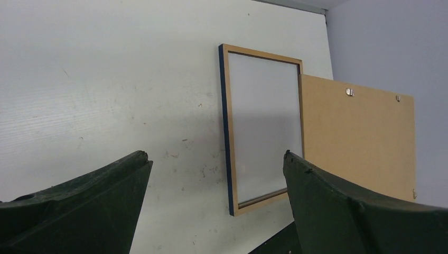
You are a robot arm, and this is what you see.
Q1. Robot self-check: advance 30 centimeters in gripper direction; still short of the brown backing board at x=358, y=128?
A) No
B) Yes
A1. A

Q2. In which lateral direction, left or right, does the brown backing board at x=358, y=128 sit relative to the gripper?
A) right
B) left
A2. A

